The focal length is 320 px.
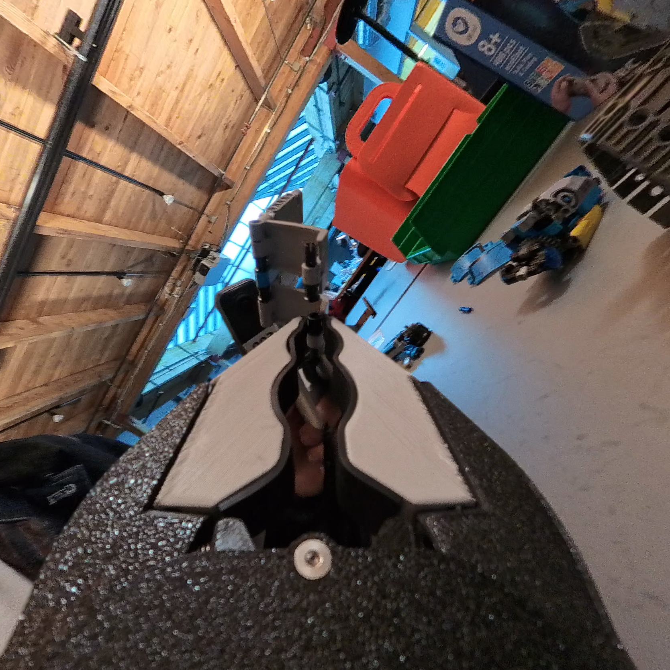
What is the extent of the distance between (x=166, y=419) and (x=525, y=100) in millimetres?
624

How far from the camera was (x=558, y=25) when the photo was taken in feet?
1.226

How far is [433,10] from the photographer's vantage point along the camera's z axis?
5.090m

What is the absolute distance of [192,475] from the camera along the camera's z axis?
0.214ft

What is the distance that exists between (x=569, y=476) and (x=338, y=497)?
12.7cm

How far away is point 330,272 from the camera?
4816mm

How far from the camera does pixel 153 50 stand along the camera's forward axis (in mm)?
2989

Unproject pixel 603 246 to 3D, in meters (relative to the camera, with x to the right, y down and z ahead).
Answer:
(0.182, -0.059, 0.237)

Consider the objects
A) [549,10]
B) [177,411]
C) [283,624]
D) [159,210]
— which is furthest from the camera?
[159,210]

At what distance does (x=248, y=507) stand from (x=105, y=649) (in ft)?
0.094

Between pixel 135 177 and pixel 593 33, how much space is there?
4.417 meters

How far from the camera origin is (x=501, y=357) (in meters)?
0.255

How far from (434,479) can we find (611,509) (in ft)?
0.346

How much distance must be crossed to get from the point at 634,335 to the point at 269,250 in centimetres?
18.0

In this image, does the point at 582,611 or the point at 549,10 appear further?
the point at 549,10

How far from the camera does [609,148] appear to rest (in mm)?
136

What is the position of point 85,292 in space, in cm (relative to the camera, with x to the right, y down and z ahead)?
(-318.8, -52.3, 396.0)

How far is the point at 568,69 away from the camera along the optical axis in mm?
411

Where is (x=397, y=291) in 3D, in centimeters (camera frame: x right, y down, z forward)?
(16.0, -11.1, 89.2)

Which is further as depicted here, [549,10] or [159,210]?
[159,210]

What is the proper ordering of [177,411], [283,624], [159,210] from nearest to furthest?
1. [283,624]
2. [177,411]
3. [159,210]

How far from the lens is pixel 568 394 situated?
17.6cm
